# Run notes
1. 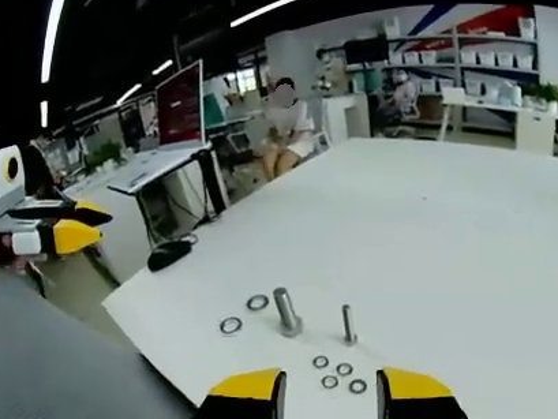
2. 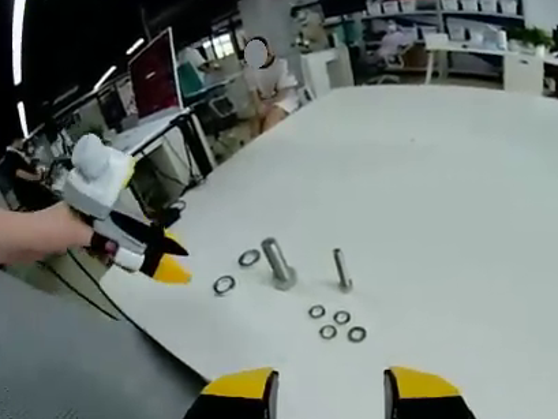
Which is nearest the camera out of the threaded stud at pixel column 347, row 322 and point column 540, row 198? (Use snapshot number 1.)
threaded stud at pixel column 347, row 322
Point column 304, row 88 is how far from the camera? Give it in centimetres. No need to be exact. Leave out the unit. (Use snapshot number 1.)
546
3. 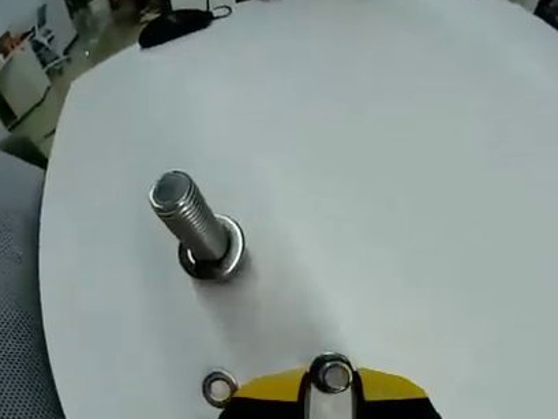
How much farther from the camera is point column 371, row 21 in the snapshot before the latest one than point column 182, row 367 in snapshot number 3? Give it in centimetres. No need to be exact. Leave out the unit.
446
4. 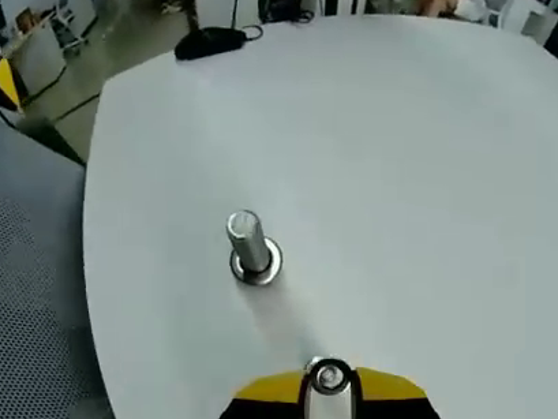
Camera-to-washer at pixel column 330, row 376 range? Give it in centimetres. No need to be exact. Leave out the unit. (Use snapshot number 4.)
12
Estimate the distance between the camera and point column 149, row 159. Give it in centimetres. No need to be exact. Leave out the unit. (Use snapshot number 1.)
97
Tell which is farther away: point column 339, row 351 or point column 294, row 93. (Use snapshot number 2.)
point column 294, row 93
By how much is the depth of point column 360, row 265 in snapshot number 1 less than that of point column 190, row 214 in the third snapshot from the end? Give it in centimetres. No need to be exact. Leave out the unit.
17
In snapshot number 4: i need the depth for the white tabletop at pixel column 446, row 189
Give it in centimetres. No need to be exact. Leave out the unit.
24
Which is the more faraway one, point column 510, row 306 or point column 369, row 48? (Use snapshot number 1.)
point column 369, row 48
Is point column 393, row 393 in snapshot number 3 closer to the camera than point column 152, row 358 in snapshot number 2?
yep
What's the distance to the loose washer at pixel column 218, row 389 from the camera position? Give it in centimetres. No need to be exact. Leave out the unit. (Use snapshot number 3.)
12
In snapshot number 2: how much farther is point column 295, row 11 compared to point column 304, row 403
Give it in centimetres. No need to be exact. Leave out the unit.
420
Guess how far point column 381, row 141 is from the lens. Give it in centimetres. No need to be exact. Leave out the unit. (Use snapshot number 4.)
28
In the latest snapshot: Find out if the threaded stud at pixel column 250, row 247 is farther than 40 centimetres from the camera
nope
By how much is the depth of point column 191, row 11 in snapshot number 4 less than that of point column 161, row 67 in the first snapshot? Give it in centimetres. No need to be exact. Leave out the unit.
217
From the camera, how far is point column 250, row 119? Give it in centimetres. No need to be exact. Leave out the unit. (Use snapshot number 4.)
30
